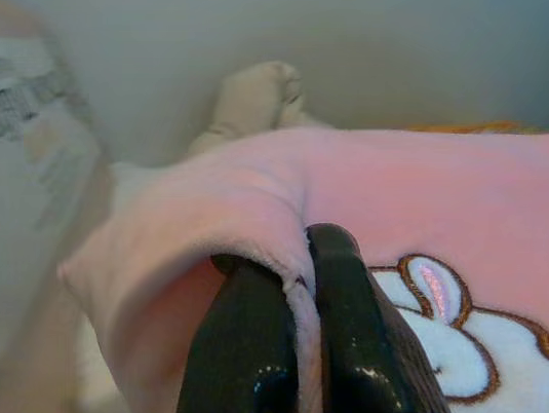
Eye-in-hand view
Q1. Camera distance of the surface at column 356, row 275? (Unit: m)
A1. Around 0.071 metres.

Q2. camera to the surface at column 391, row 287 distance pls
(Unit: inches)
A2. 4.3 inches from the camera.

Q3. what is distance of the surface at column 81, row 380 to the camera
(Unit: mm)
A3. The camera is 463 millimetres from the surface at column 81, row 380.

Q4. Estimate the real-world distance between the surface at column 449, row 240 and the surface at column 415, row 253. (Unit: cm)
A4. Best guess: 1.2 centimetres.

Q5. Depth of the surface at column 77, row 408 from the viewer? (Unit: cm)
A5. Approximately 42.6 centimetres.

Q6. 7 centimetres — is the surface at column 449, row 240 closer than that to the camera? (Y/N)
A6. N.

